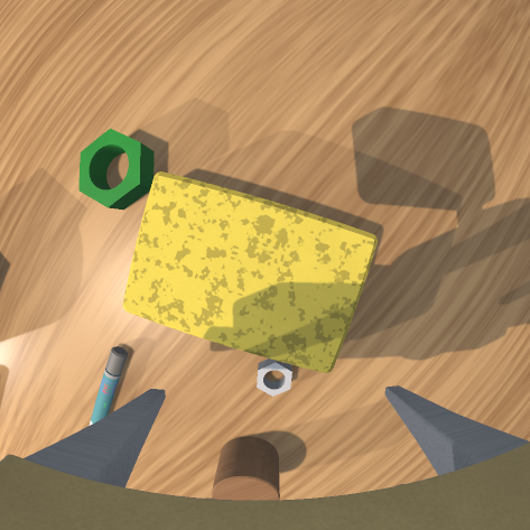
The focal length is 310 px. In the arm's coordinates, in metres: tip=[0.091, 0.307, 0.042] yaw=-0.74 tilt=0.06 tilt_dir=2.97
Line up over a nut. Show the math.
Nut: pixel (273, 384)
Going straight down, the gripper lands at: (276, 368)
Error right in the image ≈ -0.001 m
Error up in the image ≈ -0.011 m
Image right, in the arm's axes = (cos(yaw), sin(yaw)) = (cos(-0.74), sin(-0.74)) = (0.738, -0.674)
Image up, in the arm's axes = (-sin(yaw), cos(yaw)) = (0.674, 0.738)
Move = error right · image right + error up · image up = -0.001 · (0.738, -0.674) + (-0.011) · (0.674, 0.738) = (-0.008, -0.007) m
Target = tip + move = (0.091, 0.307) + (-0.008, -0.007) = (0.083, 0.300) m
Length of the move = √((-0.008)² + (-0.007)²) = 0.011 m
Lined up before the move (within 0.02 m)? 0.011 < 0.02, so yes
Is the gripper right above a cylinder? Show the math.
Cylinder: pixel (248, 471)
Going straight down, the gripper lands at: (276, 368)
Error right in the image ≈ -0.012 m
Error up in the image ≈ -0.046 m
Image right, in the arm's axes = (cos(yaw), sin(yaw)) = (cos(-0.74), sin(-0.74)) = (0.738, -0.674)
Image up, in the arm's axes = (-sin(yaw), cos(yaw)) = (0.674, 0.738)
Move = error right · image right + error up · image up = -0.012 · (0.738, -0.674) + (-0.046) · (0.674, 0.738) = (-0.040, -0.026) m
Target = tip + move = (0.091, 0.307) + (-0.040, -0.026) = (0.051, 0.281) m
Length of the move = √((-0.040)² + (-0.026)²) = 0.048 m
Lined up (within 0.02 m)? 0.048 ≥ 0.02, so no
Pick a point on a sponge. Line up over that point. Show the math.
Sponge: pixel (247, 271)
Going straight down, the gripper lands at: (276, 368)
Error right in the image ≈ -0.013 m
Error up in the image ≈ 0.048 m
Image right, in the arm's axes = (cos(yaw), sin(yaw)) = (cos(-0.74), sin(-0.74)) = (0.738, -0.674)
Image up, in the arm's axes = (-sin(yaw), cos(yaw)) = (0.674, 0.738)
Move = error right · image right + error up · image up = -0.013 · (0.738, -0.674) + 0.048 · (0.674, 0.738) = (0.023, 0.044) m
Target = tip + move = (0.091, 0.307) + (0.023, 0.044) = (0.114, 0.351) m
Length of the move = √(0.023² + 0.044²) = 0.050 m
Lined up before the move (within 0.02 m)? 0.050 ≥ 0.02, so no
